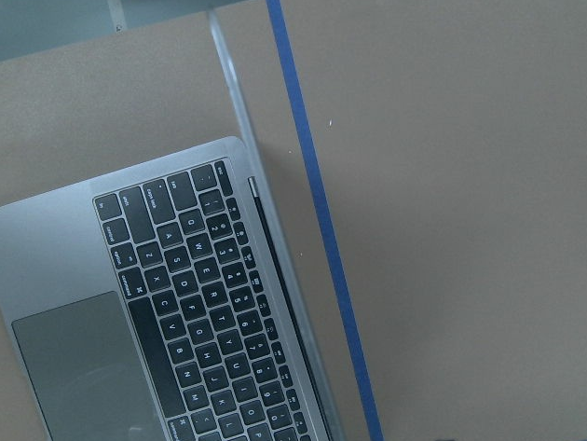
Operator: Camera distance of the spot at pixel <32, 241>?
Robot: 32.9 cm.
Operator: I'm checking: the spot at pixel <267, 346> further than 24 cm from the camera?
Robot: Yep.
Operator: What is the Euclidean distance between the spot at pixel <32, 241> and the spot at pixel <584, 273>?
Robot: 43.0 cm.
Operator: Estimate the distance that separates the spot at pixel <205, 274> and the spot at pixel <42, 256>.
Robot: 12.6 cm.
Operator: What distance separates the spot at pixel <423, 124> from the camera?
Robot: 33.7 cm.
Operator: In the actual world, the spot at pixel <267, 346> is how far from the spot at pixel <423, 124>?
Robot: 21.0 cm.
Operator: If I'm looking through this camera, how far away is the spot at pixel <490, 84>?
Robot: 33.5 cm.
